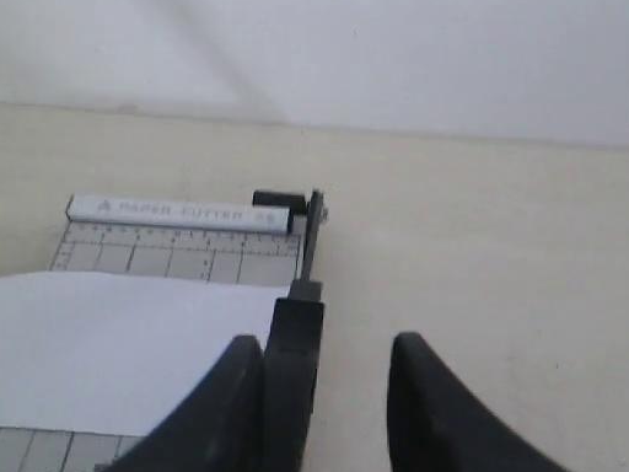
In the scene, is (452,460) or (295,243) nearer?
(452,460)

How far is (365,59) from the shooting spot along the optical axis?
503 millimetres

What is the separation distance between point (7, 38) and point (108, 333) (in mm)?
301

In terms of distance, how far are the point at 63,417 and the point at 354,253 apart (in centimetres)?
23.1

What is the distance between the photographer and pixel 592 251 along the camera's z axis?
47.7 centimetres

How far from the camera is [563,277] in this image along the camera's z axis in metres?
0.463

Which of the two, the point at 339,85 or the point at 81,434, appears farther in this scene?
the point at 339,85

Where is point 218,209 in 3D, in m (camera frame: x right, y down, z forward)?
(-0.071, -0.020, 0.448)

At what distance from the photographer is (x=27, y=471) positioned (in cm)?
34.6

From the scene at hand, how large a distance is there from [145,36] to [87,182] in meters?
0.134

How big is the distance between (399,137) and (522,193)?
122mm

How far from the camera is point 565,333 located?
0.434 metres

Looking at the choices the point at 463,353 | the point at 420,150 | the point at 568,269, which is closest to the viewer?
the point at 463,353

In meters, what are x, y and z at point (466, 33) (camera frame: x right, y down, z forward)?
(0.120, -0.159, 0.472)

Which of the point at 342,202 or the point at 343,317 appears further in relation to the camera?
the point at 342,202

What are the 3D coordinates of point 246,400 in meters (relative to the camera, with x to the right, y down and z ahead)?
(-0.011, 0.025, 0.095)

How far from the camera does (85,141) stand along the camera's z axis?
0.561 metres

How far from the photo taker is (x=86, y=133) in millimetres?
568

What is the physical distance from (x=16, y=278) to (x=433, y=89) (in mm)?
357

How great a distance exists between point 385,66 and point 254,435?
1.456ft

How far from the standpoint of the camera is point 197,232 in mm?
446

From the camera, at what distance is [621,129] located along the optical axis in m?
0.529

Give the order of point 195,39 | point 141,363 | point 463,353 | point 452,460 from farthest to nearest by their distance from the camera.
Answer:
point 195,39, point 463,353, point 141,363, point 452,460
